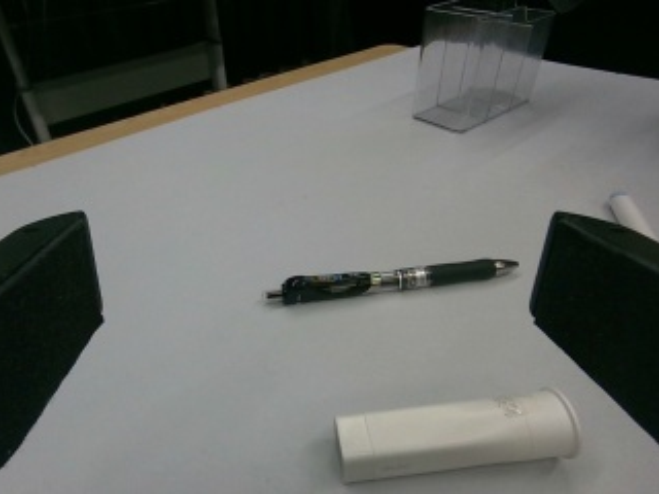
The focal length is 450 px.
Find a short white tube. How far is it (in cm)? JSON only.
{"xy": [452, 433], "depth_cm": 16.7}
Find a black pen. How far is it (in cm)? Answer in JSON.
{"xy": [392, 278], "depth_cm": 25.4}
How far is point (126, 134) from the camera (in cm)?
50.1
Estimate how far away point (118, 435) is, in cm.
19.6
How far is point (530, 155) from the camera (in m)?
0.381
